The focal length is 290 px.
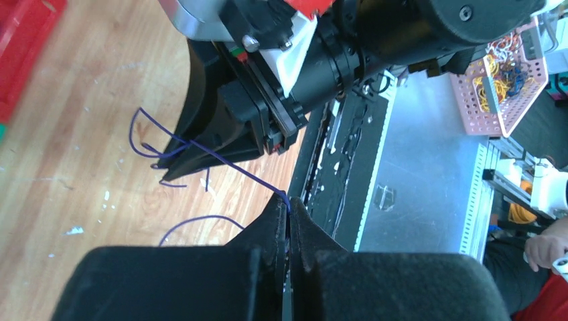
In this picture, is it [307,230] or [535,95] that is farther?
[535,95]

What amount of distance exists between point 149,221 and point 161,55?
185mm

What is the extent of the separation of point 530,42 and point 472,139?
0.950 feet

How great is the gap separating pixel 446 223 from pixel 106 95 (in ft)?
2.191

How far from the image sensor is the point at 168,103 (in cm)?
32.6

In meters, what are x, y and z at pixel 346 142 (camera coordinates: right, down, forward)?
(0.094, -0.034, 0.475)

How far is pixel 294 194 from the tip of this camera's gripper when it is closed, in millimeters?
281

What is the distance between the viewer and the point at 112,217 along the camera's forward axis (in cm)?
29.8

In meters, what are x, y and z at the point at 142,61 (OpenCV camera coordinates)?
(-0.159, -0.111, 0.311)

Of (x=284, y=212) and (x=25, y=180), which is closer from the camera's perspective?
(x=284, y=212)

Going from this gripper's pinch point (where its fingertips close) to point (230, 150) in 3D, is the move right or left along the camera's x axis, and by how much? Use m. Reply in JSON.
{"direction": "left", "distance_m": 0.042}

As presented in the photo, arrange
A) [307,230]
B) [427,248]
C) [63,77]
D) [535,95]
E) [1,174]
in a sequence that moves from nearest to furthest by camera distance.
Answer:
1. [307,230]
2. [1,174]
3. [63,77]
4. [427,248]
5. [535,95]

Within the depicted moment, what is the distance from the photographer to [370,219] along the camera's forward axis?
1.656 feet

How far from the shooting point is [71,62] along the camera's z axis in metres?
0.277

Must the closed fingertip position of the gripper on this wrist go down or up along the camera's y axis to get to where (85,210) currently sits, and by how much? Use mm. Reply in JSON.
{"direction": "down", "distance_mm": 29}

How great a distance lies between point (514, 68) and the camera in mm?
716

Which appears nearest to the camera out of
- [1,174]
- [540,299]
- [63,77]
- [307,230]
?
[307,230]

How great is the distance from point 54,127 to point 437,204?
25.64 inches

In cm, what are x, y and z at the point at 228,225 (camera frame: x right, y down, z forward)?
(-7.7, 7.9, 36.8)

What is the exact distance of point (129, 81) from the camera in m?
0.304

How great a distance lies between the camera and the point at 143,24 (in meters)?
0.311

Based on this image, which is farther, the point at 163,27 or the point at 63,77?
the point at 163,27

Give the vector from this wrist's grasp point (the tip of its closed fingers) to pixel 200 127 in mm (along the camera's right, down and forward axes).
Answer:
(-60, -43, 47)

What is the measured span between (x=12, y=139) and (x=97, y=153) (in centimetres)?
6.5

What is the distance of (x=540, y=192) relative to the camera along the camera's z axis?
0.824m

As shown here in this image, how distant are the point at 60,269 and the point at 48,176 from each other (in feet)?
0.296

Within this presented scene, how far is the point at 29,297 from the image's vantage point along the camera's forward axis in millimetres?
264
